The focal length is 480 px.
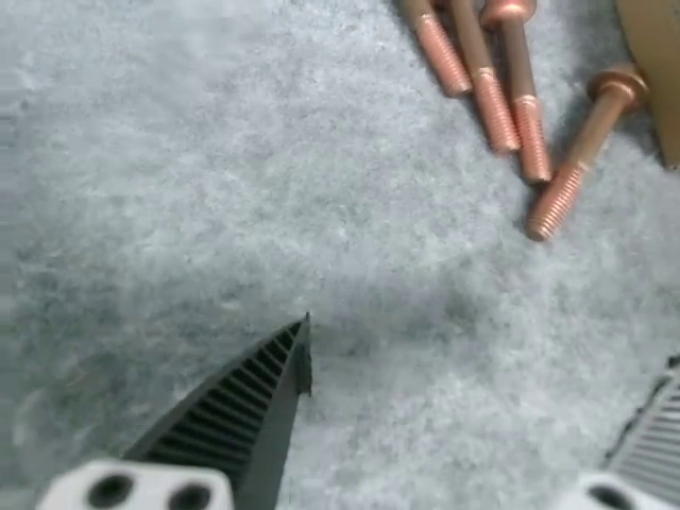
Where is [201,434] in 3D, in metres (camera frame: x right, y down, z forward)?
(-0.025, 0.033, 0.088)

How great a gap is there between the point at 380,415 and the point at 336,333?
28 millimetres

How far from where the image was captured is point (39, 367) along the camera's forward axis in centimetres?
13.6

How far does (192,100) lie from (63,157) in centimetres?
4.6

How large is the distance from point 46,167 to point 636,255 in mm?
200

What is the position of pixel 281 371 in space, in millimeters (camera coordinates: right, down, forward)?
(-13, 27, 110)

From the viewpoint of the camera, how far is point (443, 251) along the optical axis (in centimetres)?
16.0

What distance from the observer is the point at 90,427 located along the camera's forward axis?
0.437ft

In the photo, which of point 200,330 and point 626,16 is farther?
point 626,16

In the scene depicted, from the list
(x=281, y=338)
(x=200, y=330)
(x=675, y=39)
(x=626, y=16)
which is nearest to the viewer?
(x=281, y=338)

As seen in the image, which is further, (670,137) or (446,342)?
(670,137)

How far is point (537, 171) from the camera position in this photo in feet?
0.549

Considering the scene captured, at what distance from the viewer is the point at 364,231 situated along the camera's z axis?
0.523 feet

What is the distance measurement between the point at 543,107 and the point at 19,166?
0.601 feet

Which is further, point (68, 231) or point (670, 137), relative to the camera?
point (670, 137)

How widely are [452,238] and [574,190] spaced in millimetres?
46

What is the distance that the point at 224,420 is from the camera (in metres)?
0.093

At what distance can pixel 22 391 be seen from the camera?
0.134m

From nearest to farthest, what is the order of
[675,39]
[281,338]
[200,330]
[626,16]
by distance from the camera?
[281,338], [200,330], [675,39], [626,16]

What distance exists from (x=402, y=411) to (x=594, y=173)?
112 millimetres

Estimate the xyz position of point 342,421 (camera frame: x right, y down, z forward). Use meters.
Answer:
(0.001, 0.049, 0.142)

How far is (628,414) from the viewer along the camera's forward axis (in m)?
0.151

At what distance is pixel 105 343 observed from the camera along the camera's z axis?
0.140 m
